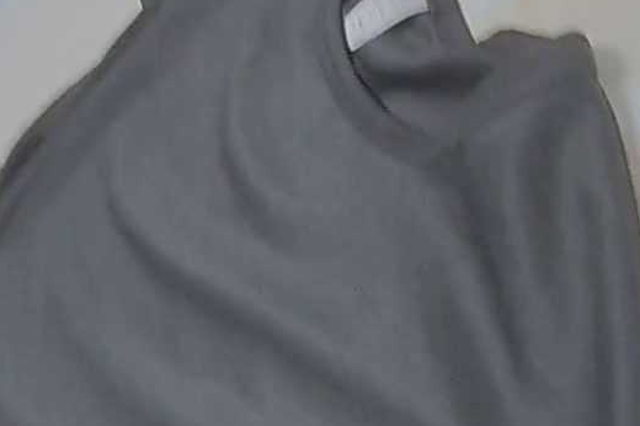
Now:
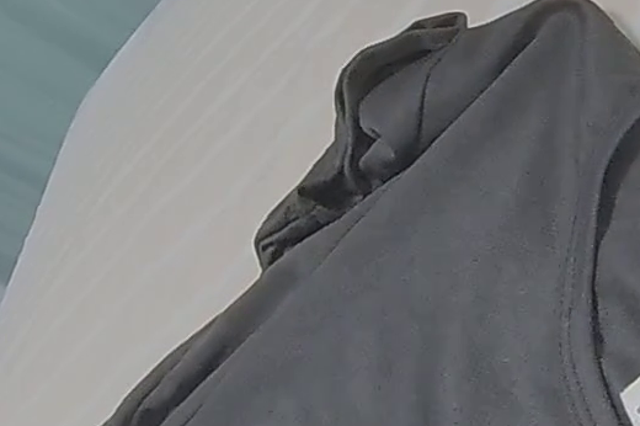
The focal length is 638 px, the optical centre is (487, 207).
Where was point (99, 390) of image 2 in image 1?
[6, 149]
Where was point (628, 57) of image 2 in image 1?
out of view
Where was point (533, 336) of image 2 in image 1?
[306, 3]
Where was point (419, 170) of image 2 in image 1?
out of view
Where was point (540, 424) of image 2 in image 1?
[296, 56]
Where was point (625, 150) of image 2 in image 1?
out of view
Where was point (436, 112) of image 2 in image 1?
out of view
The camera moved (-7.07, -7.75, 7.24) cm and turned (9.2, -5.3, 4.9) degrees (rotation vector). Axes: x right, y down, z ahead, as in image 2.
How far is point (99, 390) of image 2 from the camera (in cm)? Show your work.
Same point in image 1: (6, 149)
Lens distortion: too large to triangulate
Depth: about 42.7 cm
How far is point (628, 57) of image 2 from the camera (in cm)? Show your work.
Same point in image 1: out of view, so can't triangulate
Depth: about 21.9 cm
